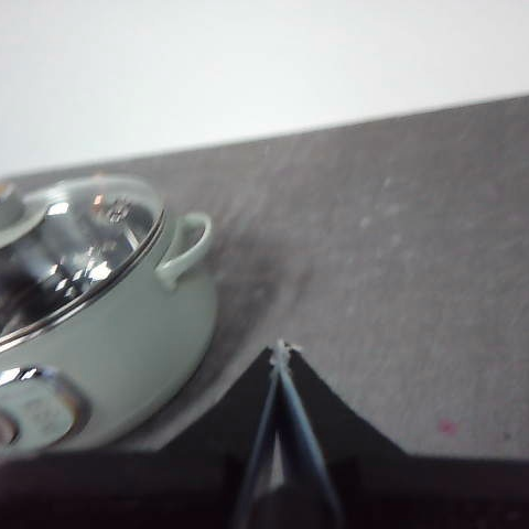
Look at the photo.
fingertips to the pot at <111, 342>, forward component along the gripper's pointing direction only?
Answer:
0.189m
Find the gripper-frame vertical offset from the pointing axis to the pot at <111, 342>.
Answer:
Down by 0.105m
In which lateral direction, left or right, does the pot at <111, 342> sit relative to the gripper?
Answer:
Left
